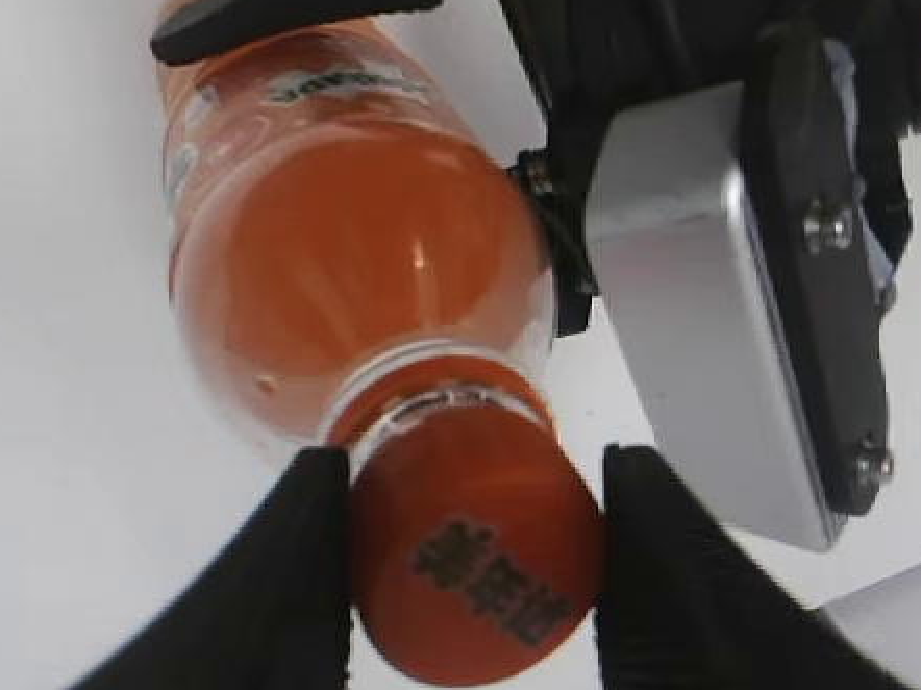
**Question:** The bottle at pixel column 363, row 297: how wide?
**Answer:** 5.3 centimetres

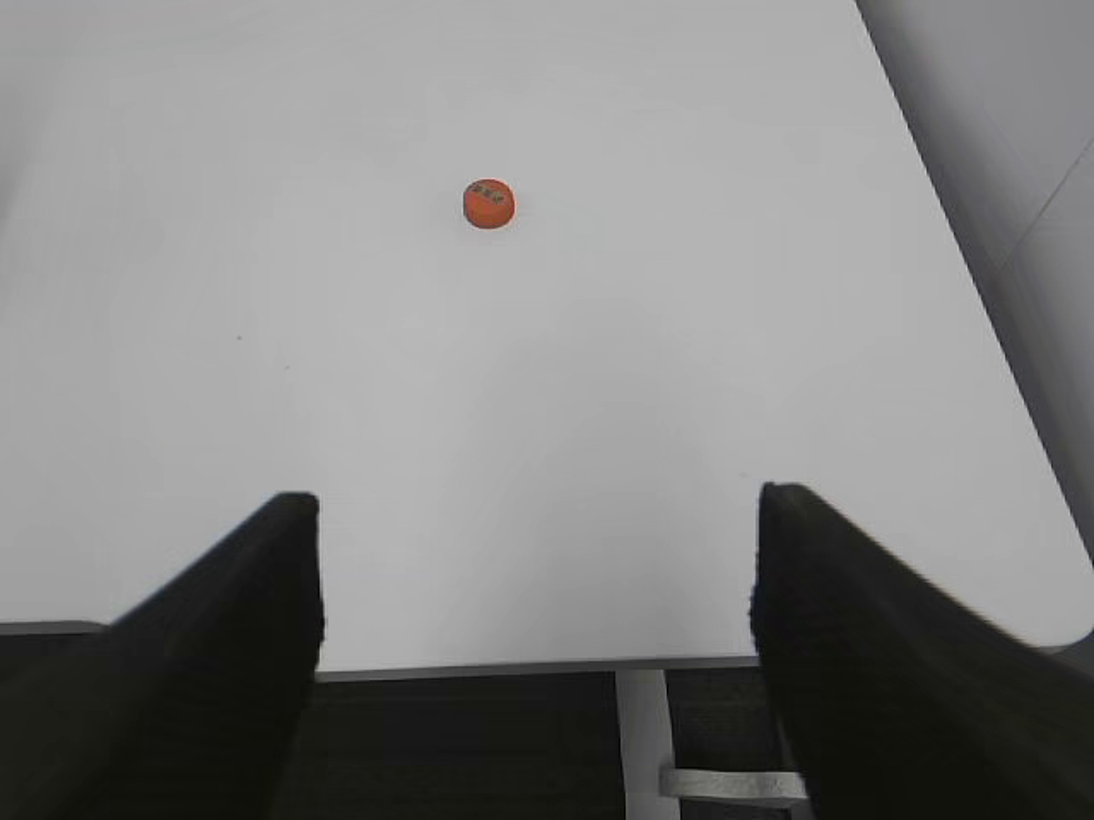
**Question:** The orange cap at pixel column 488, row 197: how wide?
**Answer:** 2.8 centimetres

